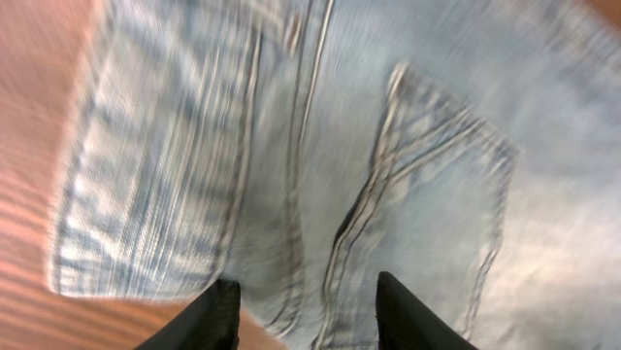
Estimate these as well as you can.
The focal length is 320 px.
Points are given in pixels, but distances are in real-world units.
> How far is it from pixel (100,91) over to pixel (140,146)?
About 25 millimetres.
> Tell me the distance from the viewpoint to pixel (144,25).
About 121 millimetres.
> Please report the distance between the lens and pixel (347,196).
About 167 millimetres.
